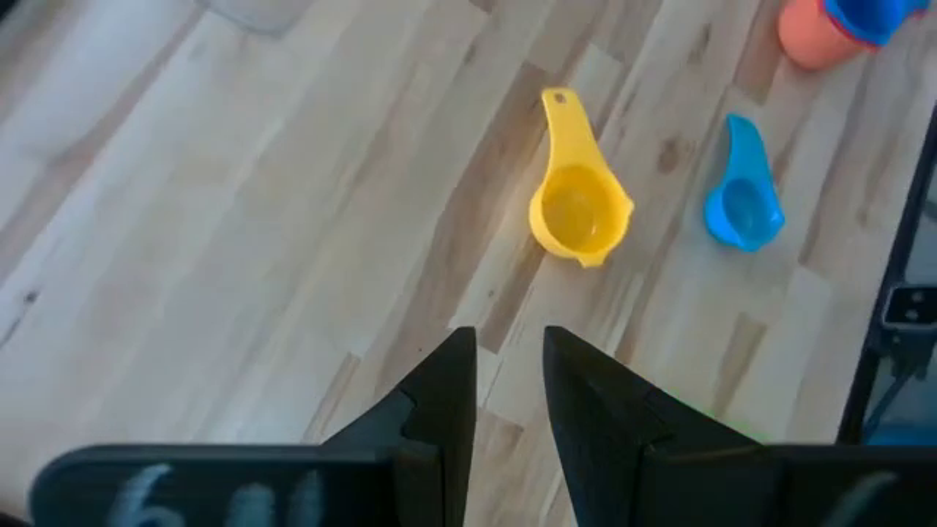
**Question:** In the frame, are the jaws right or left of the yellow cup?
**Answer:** left

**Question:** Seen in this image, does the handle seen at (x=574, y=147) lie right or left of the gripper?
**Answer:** right

